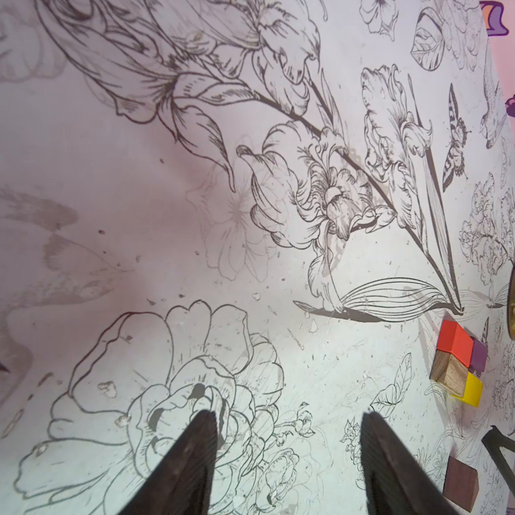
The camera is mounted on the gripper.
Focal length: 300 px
what in-plane offset gets the end effector aligned with the plain-wood block at pixel column 460, row 479 in the wrist cam view
No need to be exact. Reply in plain English.
Answer:
Go 194 millimeters to the right and 276 millimeters down.
What forward distance along the gripper's axis separates the fingertips from the yellow rectangular block at pixel column 471, row 396? No need to be exact. Reply in plain English.
Answer:
179 millimeters forward.
How far must the jaws travel forward to reach the level of the red block at pixel column 454, row 339? No need to be exact. Reply in plain English.
Answer:
Estimated 172 millimeters.
How much further along its pointing direction must the tool tip go to reach the level of the purple block at pixel column 480, row 350? No need to be exact. Reply in plain English.
Answer:
Approx. 212 millimeters.
For alignment with the purple block at pixel column 480, row 350, what lateral step should the arm take? No need to be exact. Reply in plain English.
Answer:
Around 229 millimeters to the right.
